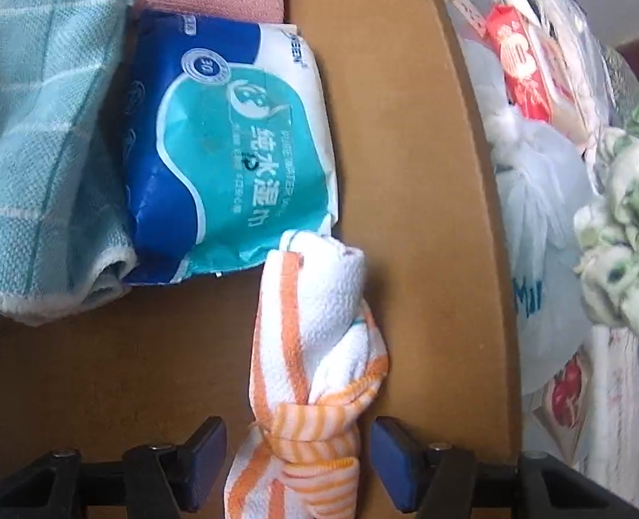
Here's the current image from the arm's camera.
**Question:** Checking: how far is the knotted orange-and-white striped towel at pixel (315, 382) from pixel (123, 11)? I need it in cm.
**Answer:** 15.6cm

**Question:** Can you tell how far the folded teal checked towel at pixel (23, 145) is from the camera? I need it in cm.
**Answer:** 11.6cm

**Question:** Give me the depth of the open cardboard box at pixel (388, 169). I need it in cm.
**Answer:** 16.8cm

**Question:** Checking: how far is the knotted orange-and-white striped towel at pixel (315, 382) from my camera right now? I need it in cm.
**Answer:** 14.7cm

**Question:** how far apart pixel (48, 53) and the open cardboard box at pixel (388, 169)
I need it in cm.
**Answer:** 13.7cm

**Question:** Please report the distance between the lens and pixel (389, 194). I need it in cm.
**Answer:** 16.7cm

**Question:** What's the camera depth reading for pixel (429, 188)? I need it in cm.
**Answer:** 15.2cm

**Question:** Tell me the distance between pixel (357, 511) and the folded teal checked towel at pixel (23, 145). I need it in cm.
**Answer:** 18.9cm

